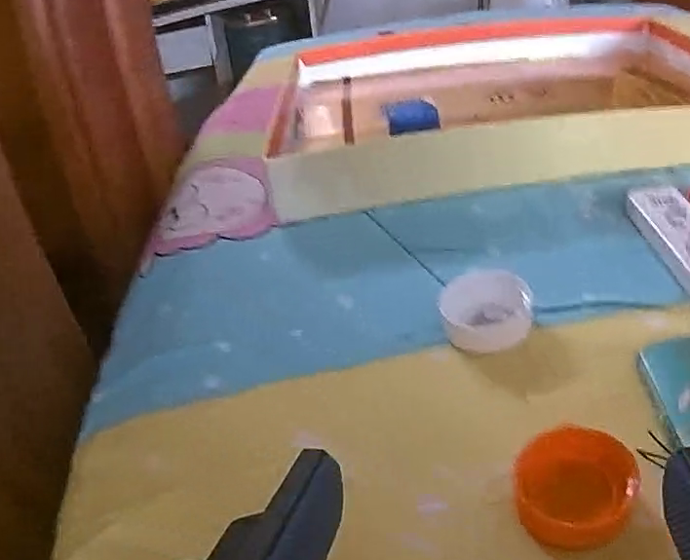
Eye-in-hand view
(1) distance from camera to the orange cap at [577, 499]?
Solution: ~129 mm
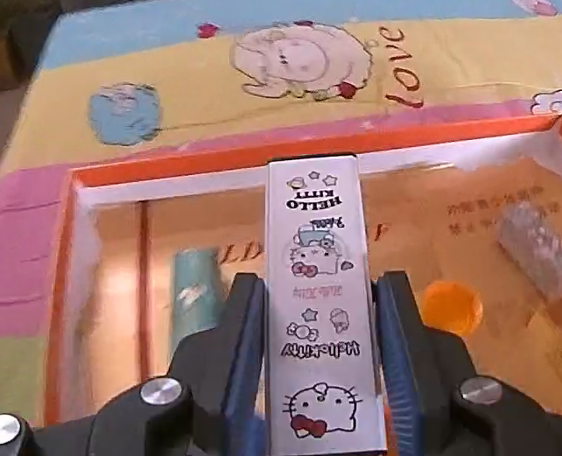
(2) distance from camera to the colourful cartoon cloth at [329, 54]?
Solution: ~404 mm
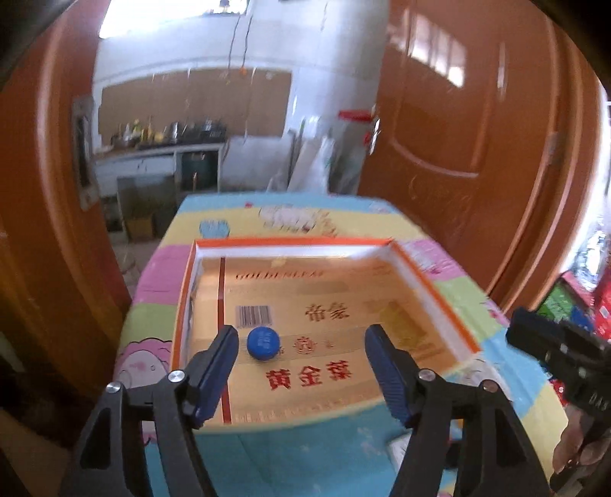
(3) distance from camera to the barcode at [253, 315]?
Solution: ~233 mm
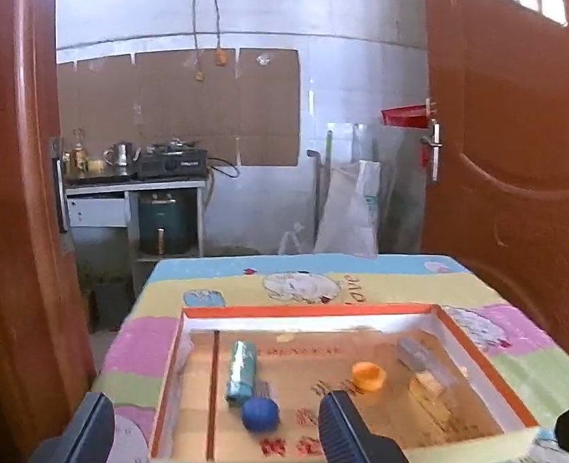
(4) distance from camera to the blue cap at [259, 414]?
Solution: ~301 mm
